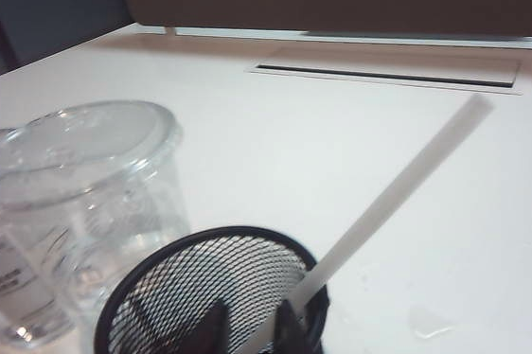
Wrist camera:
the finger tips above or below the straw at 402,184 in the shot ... below
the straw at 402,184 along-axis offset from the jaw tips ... 244 mm
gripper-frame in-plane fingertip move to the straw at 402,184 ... right 99 mm, down 141 mm
